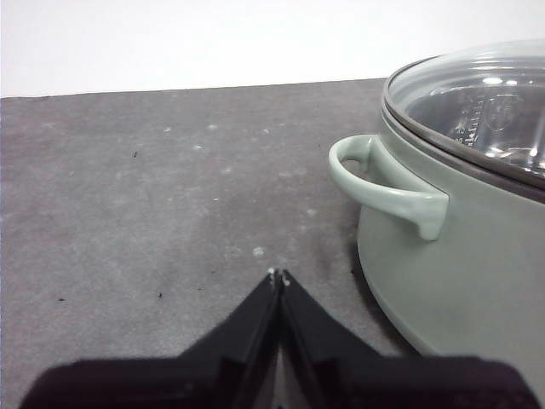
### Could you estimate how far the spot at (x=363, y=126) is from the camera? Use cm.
approximately 55.5 cm

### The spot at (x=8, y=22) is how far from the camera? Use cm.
approximately 64.4 cm

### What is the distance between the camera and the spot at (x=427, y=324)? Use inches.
approximately 8.0 in

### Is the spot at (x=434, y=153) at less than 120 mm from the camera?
no

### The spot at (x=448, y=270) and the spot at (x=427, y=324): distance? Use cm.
approximately 3.9 cm

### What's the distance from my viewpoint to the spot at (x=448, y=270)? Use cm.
approximately 18.2 cm

